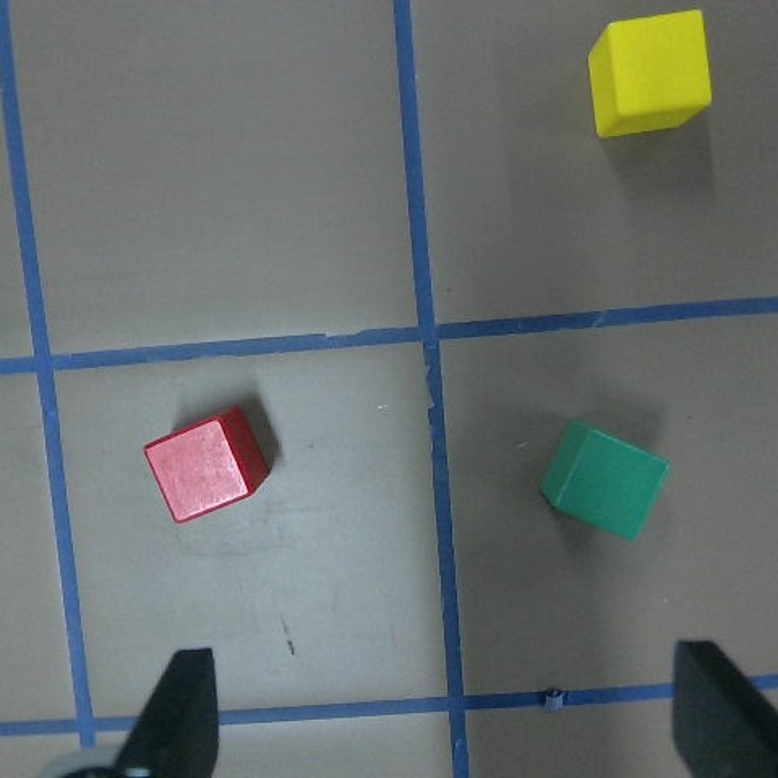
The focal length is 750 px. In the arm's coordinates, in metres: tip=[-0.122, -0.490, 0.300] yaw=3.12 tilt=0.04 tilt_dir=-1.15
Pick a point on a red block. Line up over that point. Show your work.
Red block: at (208, 465)
Where the gripper would land: (412, 445)
Error right in the image ≈ -0.114 m
Error up in the image ≈ -0.002 m
Image right, in the arm's axes = (cos(yaw), sin(yaw)) = (cos(3.12), sin(3.12)) = (-1.000, 0.022)
Image up, in the arm's axes = (-sin(yaw), cos(yaw)) = (-0.022, -1.000)
Move = error right * image right + error up * image up = -0.114 * (-1.000, 0.022) + (-0.002) * (-0.022, -1.000) = (0.114, -0.001) m
New position = tip + move = (-0.122, -0.490) + (0.114, -0.001) = (-0.008, -0.491) m
Distance to move = sqrt(0.114^2 + (-0.001)^2) = 0.114 m
Lined up before the move (within 0.02 m)? 0.114 >= 0.02, so no
